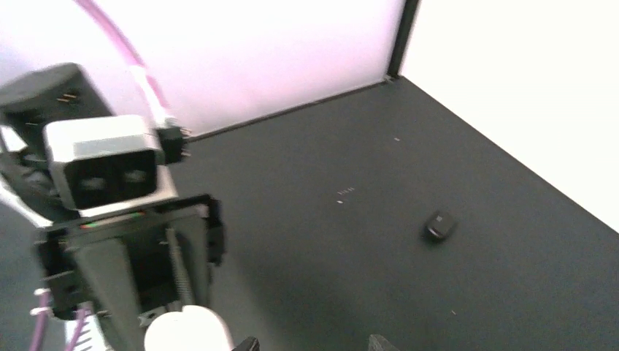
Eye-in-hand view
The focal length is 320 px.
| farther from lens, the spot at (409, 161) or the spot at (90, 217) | The spot at (409, 161). |
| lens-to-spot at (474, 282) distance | 48.0cm. |
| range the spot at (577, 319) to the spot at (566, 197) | 25.7cm. |
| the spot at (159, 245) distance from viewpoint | 18.5cm. |
